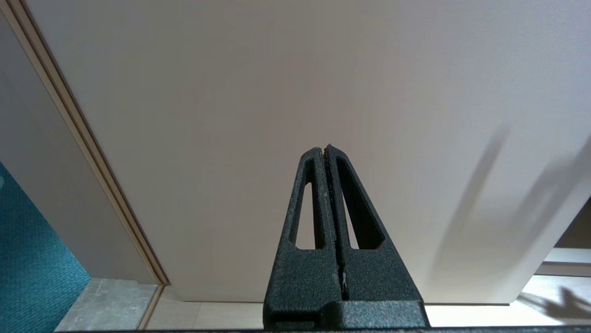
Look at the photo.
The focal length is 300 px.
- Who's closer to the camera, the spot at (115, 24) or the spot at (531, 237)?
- the spot at (115, 24)
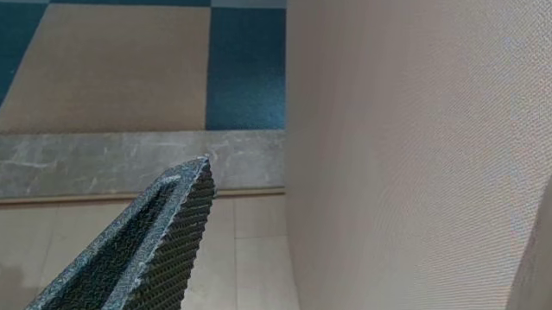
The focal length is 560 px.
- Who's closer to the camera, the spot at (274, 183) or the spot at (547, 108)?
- the spot at (547, 108)
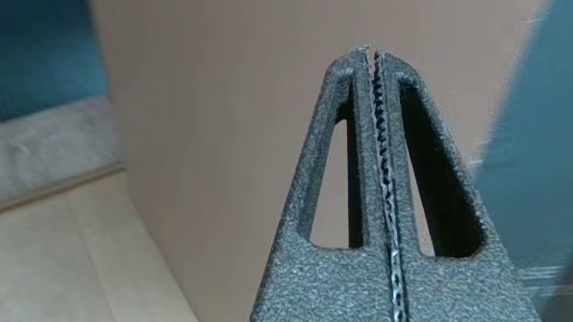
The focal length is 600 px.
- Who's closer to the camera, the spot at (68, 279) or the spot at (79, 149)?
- the spot at (68, 279)
